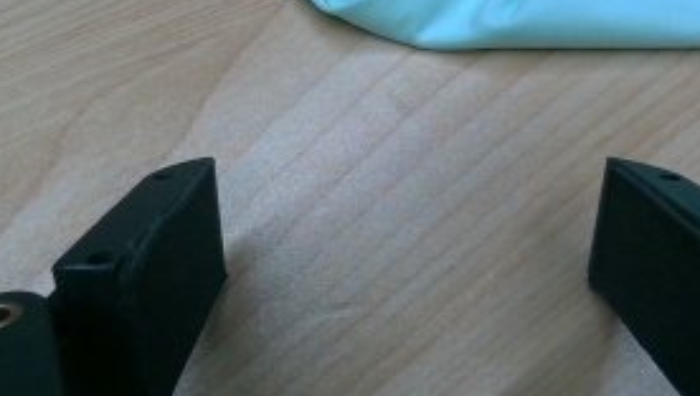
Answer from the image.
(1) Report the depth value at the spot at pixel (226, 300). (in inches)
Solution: Approx. 4 in
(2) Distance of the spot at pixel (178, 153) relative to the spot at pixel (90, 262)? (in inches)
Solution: Approx. 2 in
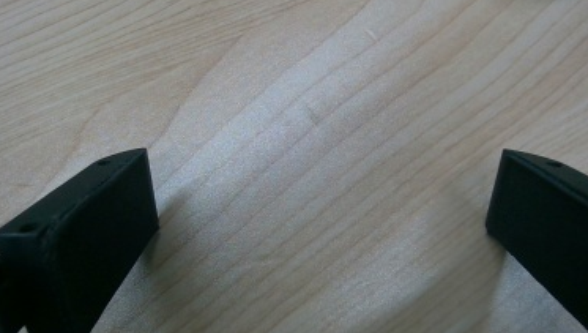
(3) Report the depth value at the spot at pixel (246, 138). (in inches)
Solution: Approx. 4 in
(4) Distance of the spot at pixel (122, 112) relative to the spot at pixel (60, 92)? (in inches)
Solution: Approx. 1 in
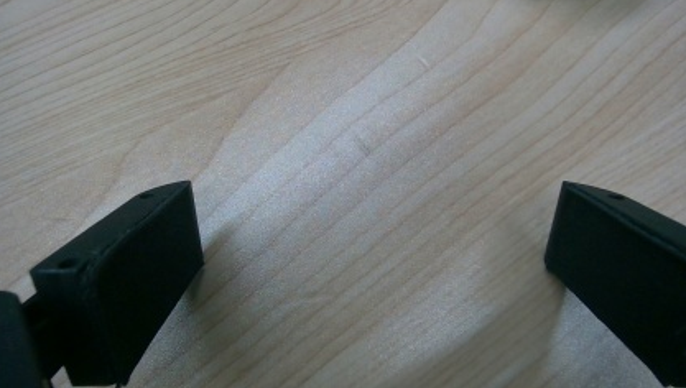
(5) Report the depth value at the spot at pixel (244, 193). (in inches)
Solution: Approx. 4 in
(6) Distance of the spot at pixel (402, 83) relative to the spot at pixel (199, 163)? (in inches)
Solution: Approx. 3 in
